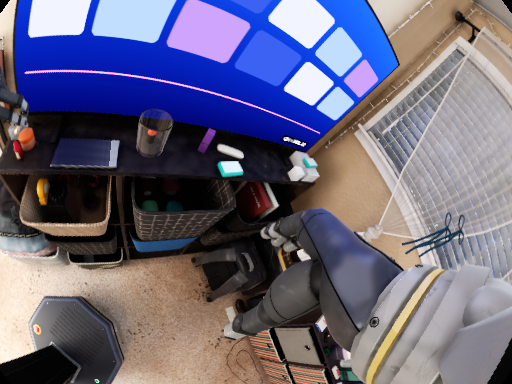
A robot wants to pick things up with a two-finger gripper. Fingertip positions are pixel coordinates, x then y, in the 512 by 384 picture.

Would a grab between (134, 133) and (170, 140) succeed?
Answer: Yes

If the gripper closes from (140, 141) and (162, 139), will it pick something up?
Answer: No

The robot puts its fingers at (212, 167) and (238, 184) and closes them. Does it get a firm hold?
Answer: No

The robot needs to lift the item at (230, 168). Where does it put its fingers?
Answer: [[216, 162], [240, 179]]

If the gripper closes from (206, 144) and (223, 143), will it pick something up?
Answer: No

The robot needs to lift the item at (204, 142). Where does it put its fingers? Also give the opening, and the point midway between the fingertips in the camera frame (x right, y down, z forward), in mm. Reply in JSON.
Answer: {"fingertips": [[197, 137], [216, 142]], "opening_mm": 57, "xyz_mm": [-131, -140, 478]}

